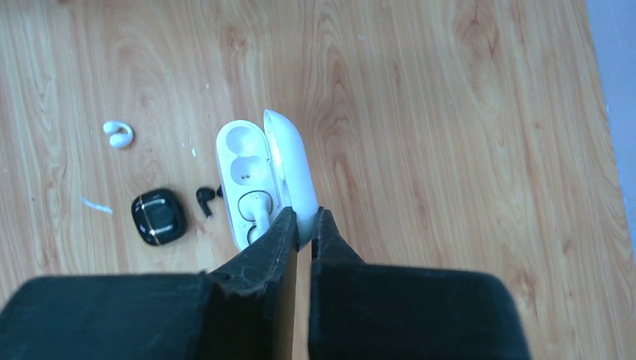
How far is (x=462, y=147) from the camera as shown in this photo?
0.369m

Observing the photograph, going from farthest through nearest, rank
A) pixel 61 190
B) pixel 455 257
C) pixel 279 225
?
pixel 455 257 > pixel 61 190 > pixel 279 225

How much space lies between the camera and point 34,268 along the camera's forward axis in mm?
304

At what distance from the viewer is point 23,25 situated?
1.017 feet

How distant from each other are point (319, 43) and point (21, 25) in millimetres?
292

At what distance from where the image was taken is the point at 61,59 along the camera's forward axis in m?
0.314

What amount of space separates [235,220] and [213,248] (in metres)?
0.202

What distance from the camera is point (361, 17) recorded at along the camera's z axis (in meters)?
0.357

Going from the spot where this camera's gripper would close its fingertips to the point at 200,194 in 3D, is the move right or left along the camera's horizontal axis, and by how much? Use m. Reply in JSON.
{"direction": "left", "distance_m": 0.107}

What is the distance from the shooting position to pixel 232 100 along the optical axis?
0.335 meters

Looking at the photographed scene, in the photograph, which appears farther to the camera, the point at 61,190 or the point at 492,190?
the point at 492,190

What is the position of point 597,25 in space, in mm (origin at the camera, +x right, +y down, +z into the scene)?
(345, -186, 390)

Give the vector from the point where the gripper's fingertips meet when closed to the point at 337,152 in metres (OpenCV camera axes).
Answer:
(0.030, -0.046, 0.199)

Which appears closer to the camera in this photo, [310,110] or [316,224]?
[316,224]

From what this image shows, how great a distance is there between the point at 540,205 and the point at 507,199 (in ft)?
0.145

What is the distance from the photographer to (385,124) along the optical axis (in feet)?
1.171

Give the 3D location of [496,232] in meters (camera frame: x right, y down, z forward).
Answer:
(0.211, 0.063, 0.371)

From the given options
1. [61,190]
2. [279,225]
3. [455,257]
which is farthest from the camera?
[455,257]

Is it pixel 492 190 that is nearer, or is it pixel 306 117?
pixel 306 117

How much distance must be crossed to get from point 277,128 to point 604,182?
45.1 cm

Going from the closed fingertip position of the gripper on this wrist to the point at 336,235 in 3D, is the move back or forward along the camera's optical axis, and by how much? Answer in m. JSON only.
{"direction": "back", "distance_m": 0.043}

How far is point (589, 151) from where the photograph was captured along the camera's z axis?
1.283ft

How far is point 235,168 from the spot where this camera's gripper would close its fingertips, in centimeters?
3.8

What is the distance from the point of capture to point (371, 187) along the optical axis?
35.3 cm

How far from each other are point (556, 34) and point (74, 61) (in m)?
0.542

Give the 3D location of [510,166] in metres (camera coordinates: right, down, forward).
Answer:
(0.230, -0.013, 0.376)

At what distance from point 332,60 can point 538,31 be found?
0.849 ft
